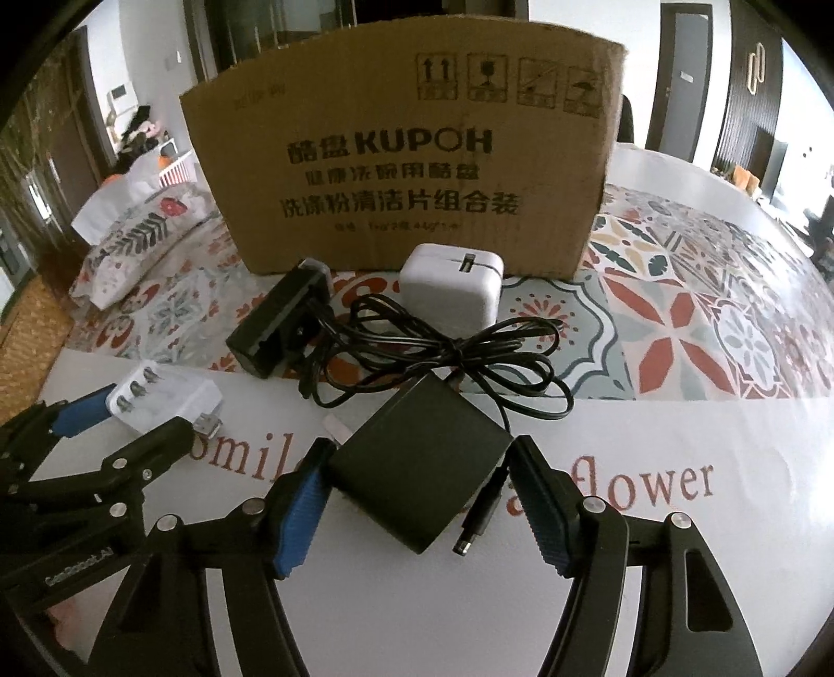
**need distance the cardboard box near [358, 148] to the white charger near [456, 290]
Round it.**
about 3 inches

